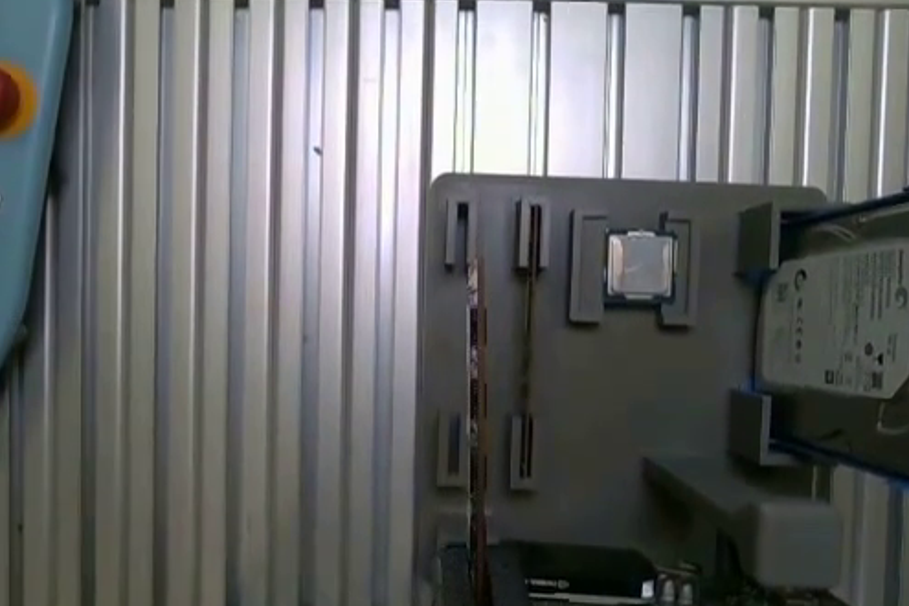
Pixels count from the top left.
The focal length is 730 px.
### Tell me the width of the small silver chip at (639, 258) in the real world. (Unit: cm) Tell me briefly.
3.3 cm or so.

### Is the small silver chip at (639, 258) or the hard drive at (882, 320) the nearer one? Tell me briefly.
The hard drive is closest.

